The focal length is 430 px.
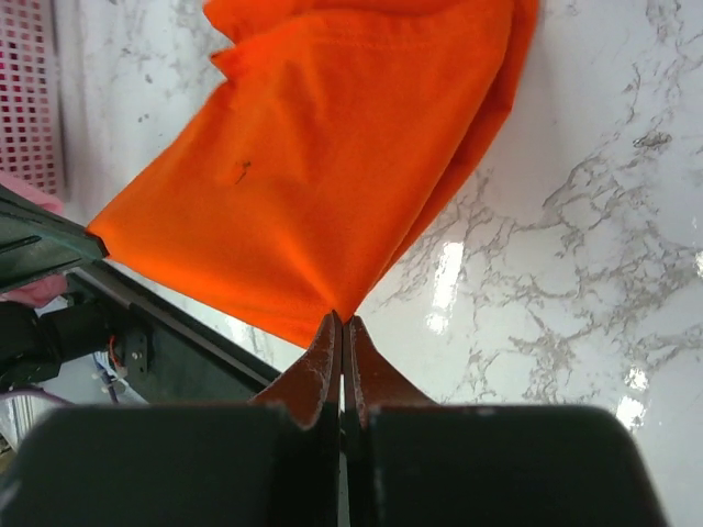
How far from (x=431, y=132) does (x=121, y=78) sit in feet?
1.17

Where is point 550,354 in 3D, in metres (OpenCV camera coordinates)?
(0.110, 0.049, 0.232)

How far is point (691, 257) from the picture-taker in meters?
0.19

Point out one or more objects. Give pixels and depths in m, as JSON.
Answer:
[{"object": "fabric", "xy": [331, 165], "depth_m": 0.236}]

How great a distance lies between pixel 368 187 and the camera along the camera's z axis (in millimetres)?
213

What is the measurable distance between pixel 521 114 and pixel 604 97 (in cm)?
3.7

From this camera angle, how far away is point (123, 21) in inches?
15.68

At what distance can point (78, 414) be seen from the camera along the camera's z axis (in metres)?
0.03

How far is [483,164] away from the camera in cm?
23.2

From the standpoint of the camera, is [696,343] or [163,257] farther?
[163,257]

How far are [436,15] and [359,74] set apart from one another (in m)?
0.05

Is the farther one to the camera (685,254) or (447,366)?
(447,366)

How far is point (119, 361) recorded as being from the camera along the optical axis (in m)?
0.54

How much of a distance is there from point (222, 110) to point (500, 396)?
26.2 cm

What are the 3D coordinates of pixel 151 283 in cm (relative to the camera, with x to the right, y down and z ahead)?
(-21.8, 2.1, 47.0)

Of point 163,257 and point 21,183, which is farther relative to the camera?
point 21,183

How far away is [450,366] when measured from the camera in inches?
10.65

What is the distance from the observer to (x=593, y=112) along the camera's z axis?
0.20 m
